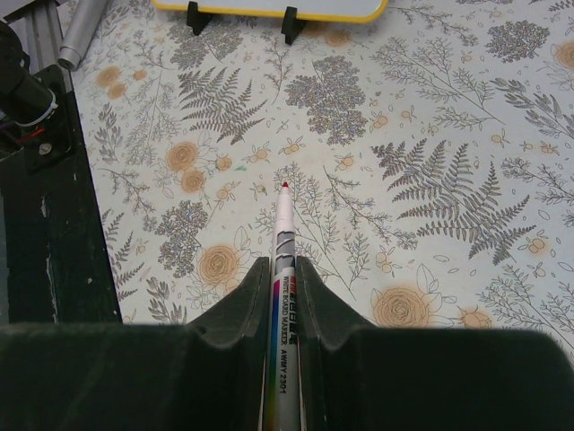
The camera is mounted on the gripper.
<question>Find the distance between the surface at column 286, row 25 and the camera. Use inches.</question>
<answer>17</answer>
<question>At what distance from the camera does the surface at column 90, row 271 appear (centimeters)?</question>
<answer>38</answer>
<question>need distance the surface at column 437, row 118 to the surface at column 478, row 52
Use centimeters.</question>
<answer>10</answer>
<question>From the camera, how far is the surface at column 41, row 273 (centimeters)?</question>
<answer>39</answer>
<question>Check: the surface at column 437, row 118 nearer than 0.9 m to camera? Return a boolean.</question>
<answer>True</answer>
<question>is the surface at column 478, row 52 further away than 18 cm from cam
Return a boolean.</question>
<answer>True</answer>
